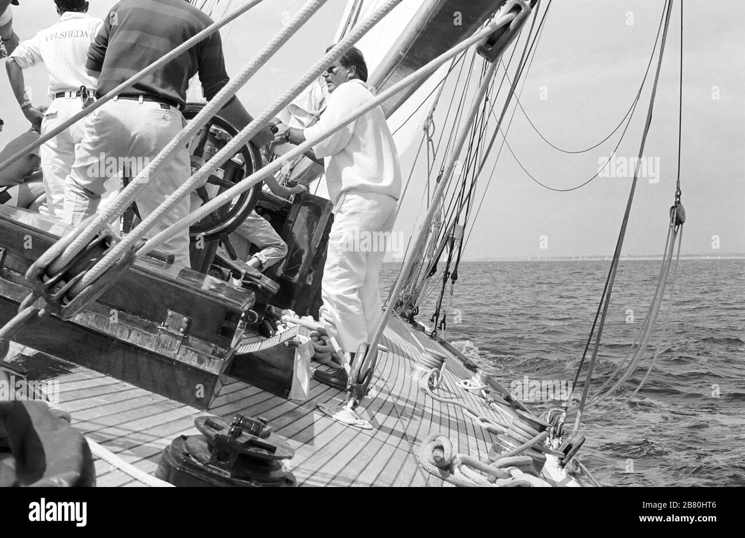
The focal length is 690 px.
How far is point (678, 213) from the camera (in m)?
5.027
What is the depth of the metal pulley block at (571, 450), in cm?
397.5
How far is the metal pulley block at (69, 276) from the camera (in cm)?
169.3
